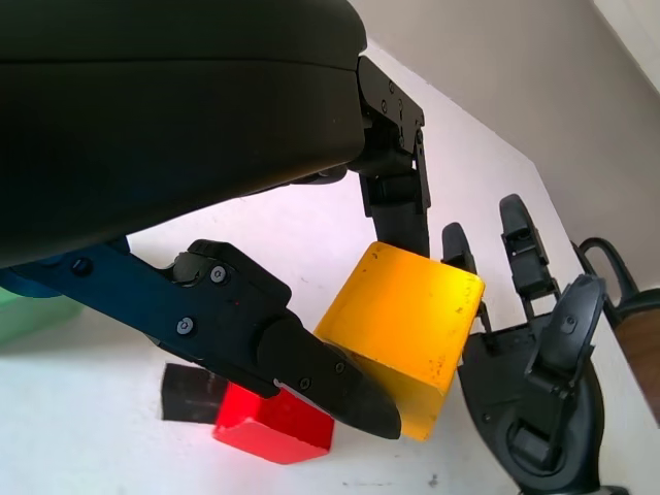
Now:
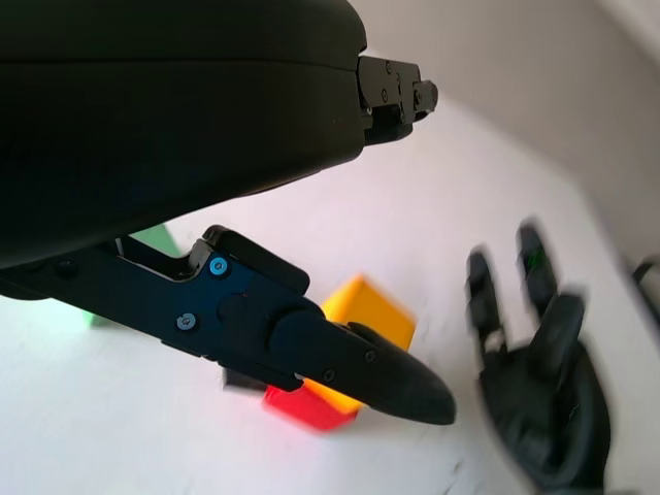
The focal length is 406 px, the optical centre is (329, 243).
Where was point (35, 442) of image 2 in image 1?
out of view
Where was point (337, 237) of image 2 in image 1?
[301, 224]
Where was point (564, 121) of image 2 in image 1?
[536, 97]
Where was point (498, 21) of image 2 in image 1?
out of view
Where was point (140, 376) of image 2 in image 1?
[46, 420]
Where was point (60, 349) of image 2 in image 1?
out of view
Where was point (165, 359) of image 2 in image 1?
[82, 392]
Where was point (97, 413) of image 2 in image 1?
out of view
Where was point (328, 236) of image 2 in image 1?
[290, 223]
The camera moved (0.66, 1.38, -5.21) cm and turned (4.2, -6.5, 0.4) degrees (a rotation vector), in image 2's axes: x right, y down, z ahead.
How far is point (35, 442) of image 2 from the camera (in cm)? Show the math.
Same point in image 1: out of view, so can't triangulate
Depth ≈ 19.8 cm
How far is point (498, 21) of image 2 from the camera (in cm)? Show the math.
Same point in image 1: out of view, so can't triangulate
Depth ≈ 53.0 cm
